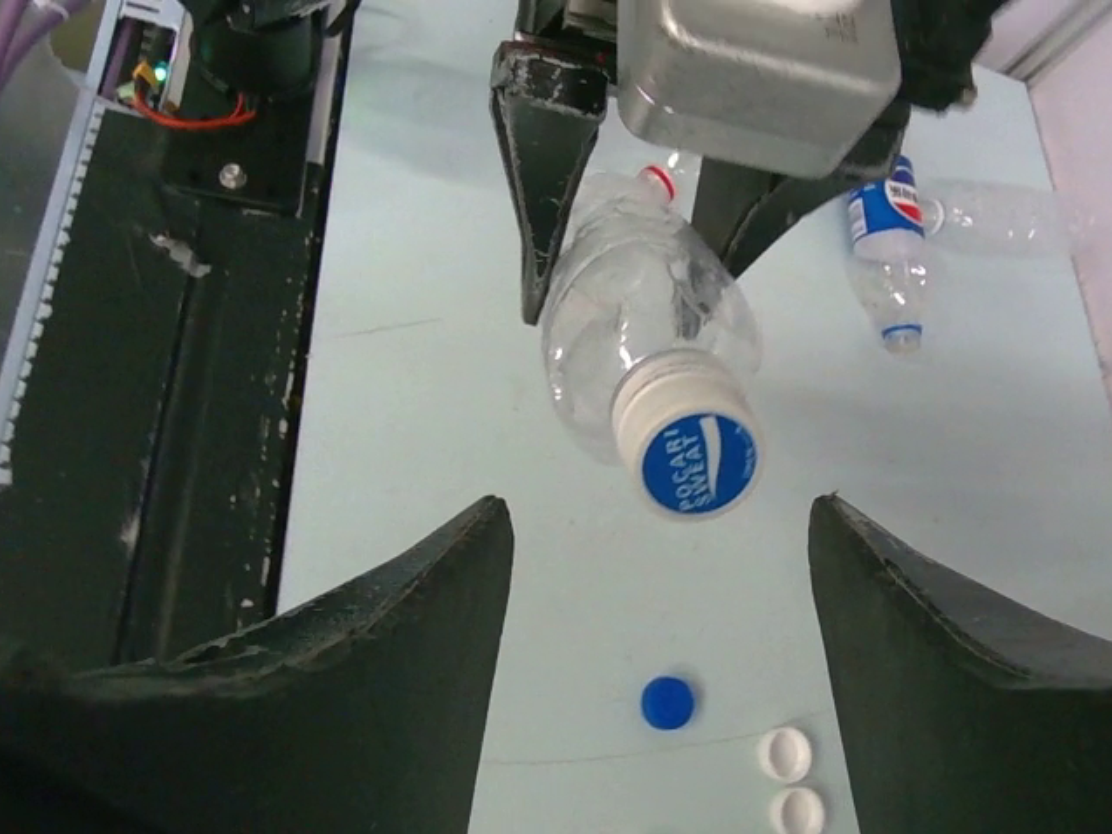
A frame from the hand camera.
Can the hand, opened 6.5 centimetres, get around the white bottle cap at (688, 435)? Write 1 for yes and 0 for no. 1
Which has the larger distance to the camera, the white bottle cap at (688, 435) or the blue cap at (667, 702)? The blue cap.
Give the 3D distance separating the blue cap at (667, 702) and the white bottle cap at (688, 435). 33.5 centimetres.
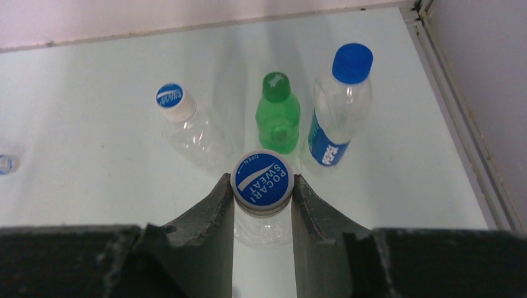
Which has the larger distance to the camera, the blue cap at (353, 56) or the bottle at (262, 177)? The blue cap.
Give the 3D distance separating the blue cap at (353, 56) and the bottle at (262, 177). 14.2 centimetres.
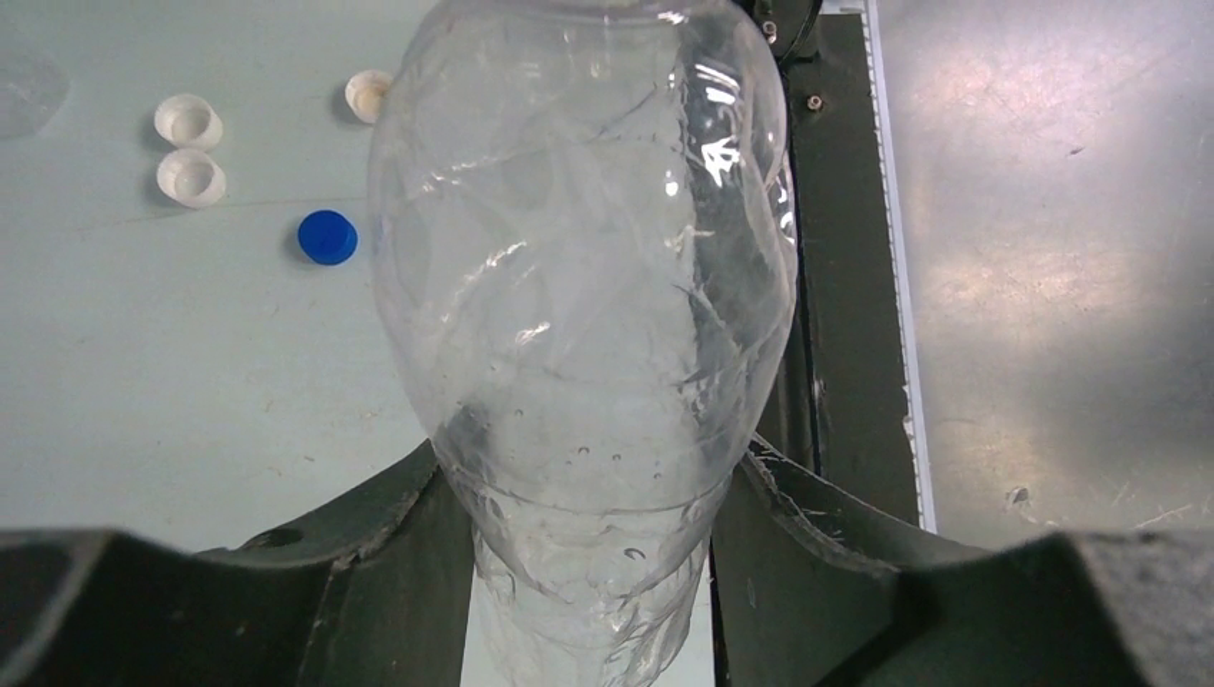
Give the 3D distance separating the white bottle cap at (368, 85) and the blue cap at (327, 235). 9.9 centimetres.
